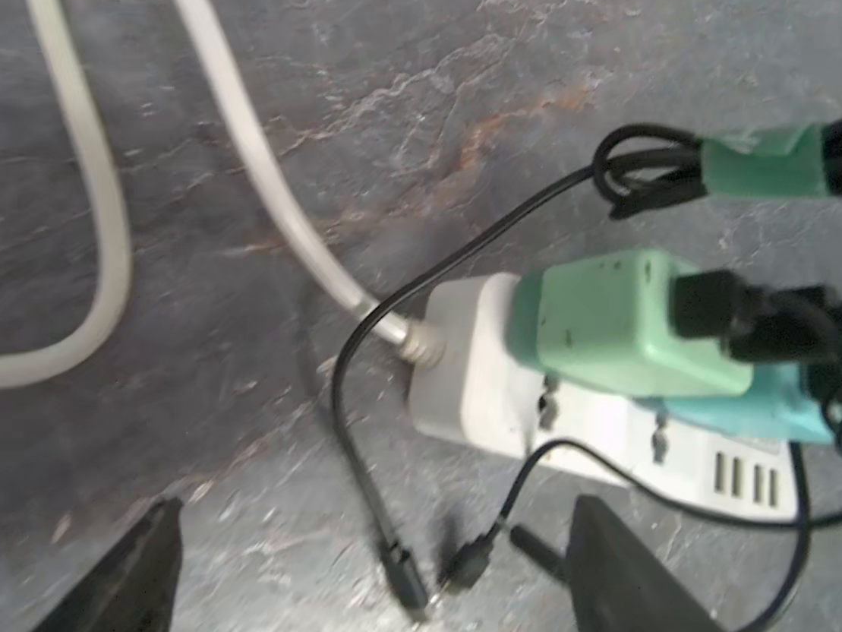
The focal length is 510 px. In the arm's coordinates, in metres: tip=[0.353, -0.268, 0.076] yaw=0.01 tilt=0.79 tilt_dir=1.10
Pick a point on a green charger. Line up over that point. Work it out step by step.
Green charger: at (622, 320)
Going straight down, the gripper lands at: (287, 476)
Error right in the image ≈ 0.057 m
Error up in the image ≈ 0.038 m
Image right, in the arm's axes = (cos(yaw), sin(yaw)) = (cos(0.01), sin(0.01)) = (1.000, 0.010)
Image up, in the arm's axes = (-sin(yaw), cos(yaw)) = (-0.010, 1.000)
Move = error right * image right + error up * image up = 0.057 * (1.000, 0.010) + 0.038 * (-0.010, 1.000) = (0.057, 0.039) m
Goal = tip + move = (0.353, -0.268) + (0.057, 0.039) = (0.410, -0.229) m
Distance to move = sqrt(0.057^2 + 0.039^2) = 0.069 m
Lined up already (within 0.02 m)? 0.069 >= 0.02, so no
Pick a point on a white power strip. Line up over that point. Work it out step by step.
White power strip: at (471, 381)
Going straight down, the gripper lands at: (287, 476)
Error right in the image ≈ 0.044 m
Error up in the image ≈ 0.026 m
Image right, in the arm's axes = (cos(yaw), sin(yaw)) = (cos(0.01), sin(0.01)) = (1.000, 0.010)
Image up, in the arm's axes = (-sin(yaw), cos(yaw)) = (-0.010, 1.000)
Move = error right * image right + error up * image up = 0.044 * (1.000, 0.010) + 0.026 * (-0.010, 1.000) = (0.044, 0.026) m
Goal = tip + move = (0.353, -0.268) + (0.044, 0.026) = (0.397, -0.242) m
Distance to move = sqrt(0.044^2 + 0.026^2) = 0.051 m
Lined up already (within 0.02 m)? 0.051 >= 0.02, so no
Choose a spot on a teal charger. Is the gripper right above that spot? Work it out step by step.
Teal charger: at (741, 413)
Going straight down, the gripper lands at: (287, 476)
Error right in the image ≈ 0.105 m
Error up in the image ≈ 0.017 m
Image right, in the arm's axes = (cos(yaw), sin(yaw)) = (cos(0.01), sin(0.01)) = (1.000, 0.010)
Image up, in the arm's axes = (-sin(yaw), cos(yaw)) = (-0.010, 1.000)
Move = error right * image right + error up * image up = 0.105 * (1.000, 0.010) + 0.017 * (-0.010, 1.000) = (0.105, 0.018) m
Goal = tip + move = (0.353, -0.268) + (0.105, 0.018) = (0.458, -0.250) m
Distance to move = sqrt(0.105^2 + 0.018^2) = 0.107 m
Lined up (within 0.02 m)? 0.107 >= 0.02, so no
